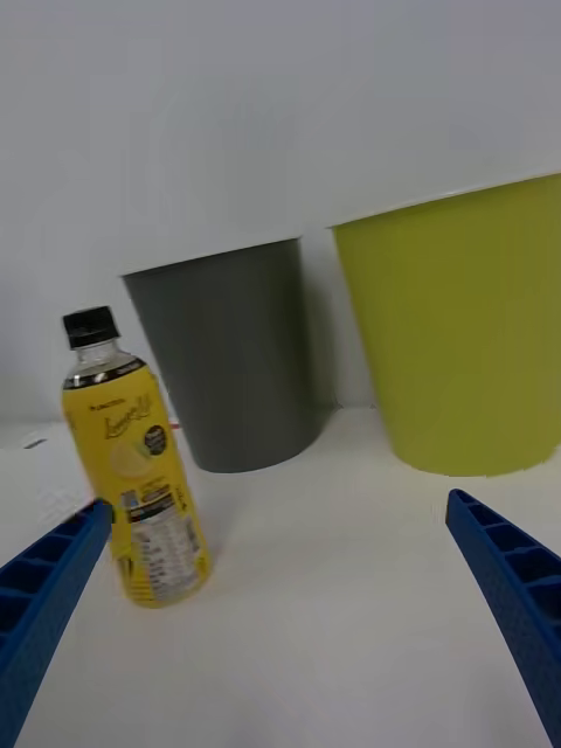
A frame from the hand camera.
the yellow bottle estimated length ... 8.1 in
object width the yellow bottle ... 2.3 in
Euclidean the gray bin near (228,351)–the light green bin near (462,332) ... 8.4 in
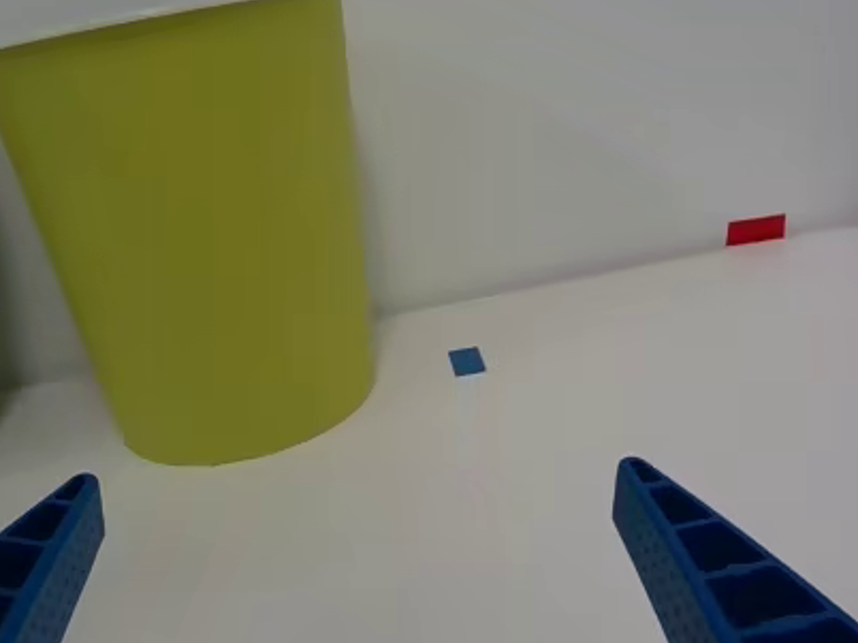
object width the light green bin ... 6.6 in
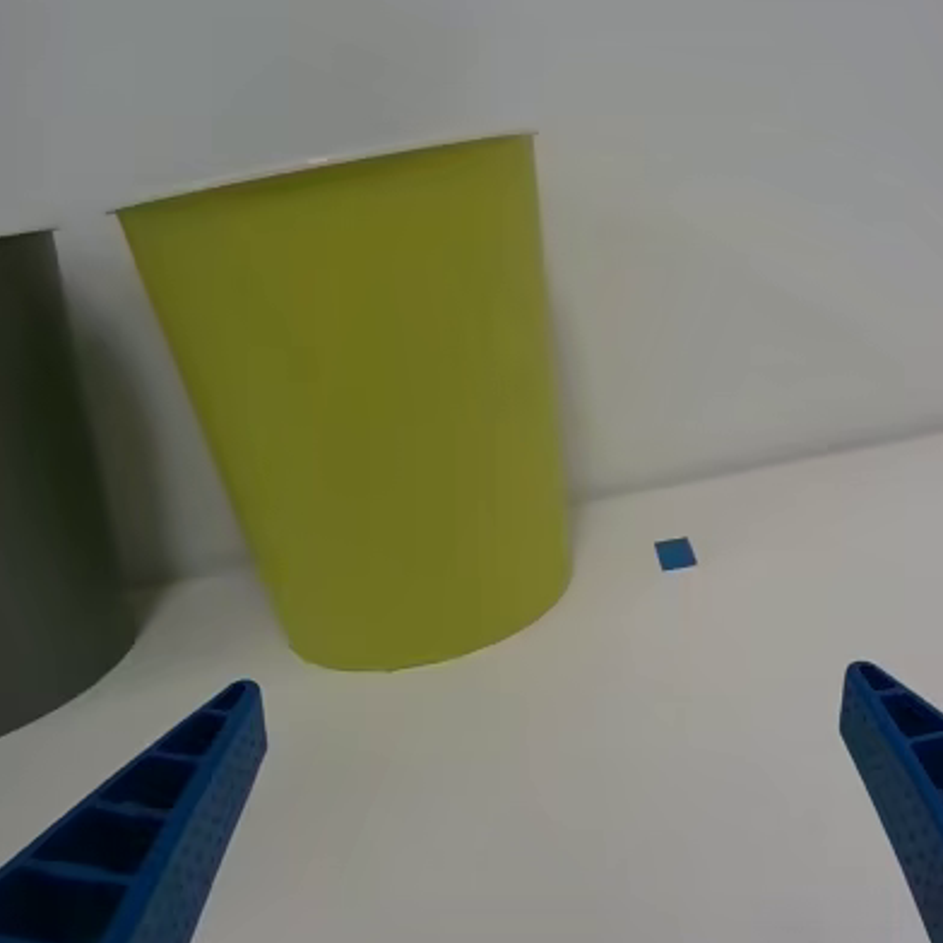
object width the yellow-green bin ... 6.8 in
